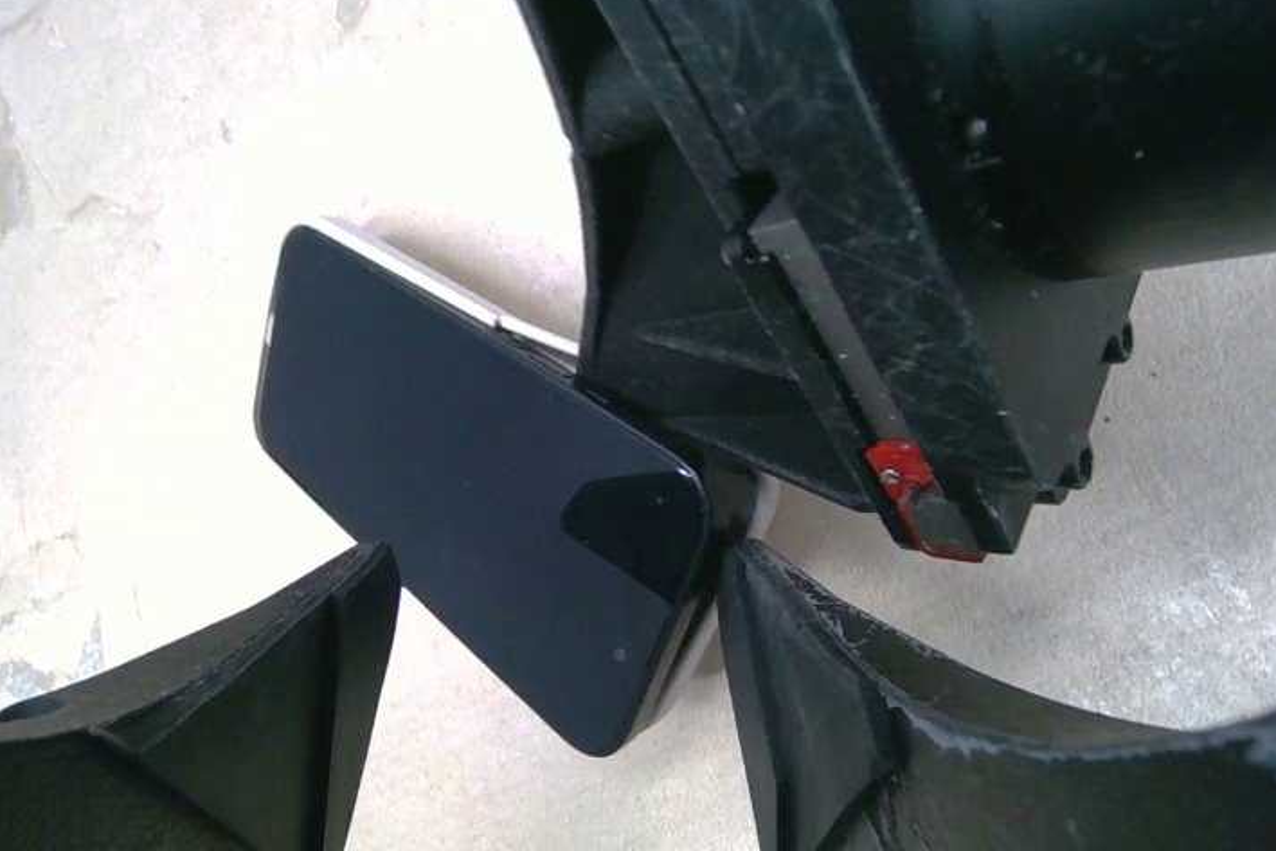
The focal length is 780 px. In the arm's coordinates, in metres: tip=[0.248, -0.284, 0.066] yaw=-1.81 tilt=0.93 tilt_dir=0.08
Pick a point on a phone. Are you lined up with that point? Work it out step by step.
Phone: at (553, 519)
Where the gripper would land, going straight down: (582, 551)
Gap right in the image ≈ -0.007 m
Gap up in the image ≈ 0.007 m
Image right, in the arm's axes = (cos(yaw), sin(yaw)) = (cos(-1.81), sin(-1.81)) = (-0.237, -0.972)
Image up, in the arm's axes = (-sin(yaw), cos(yaw)) = (0.972, -0.237)
Move = gap right × image right + gap up × image up = -0.007 × (-0.237, -0.972) + 0.007 × (0.972, -0.237) = (0.008, 0.005) m
Goal = tip + move = (0.248, -0.284) + (0.008, 0.005) = (0.256, -0.279) m
Distance to move = √(0.008² + 0.005²) = 0.009 m
Lined up (within 0.02 m)? 0.009 < 0.02, so yes
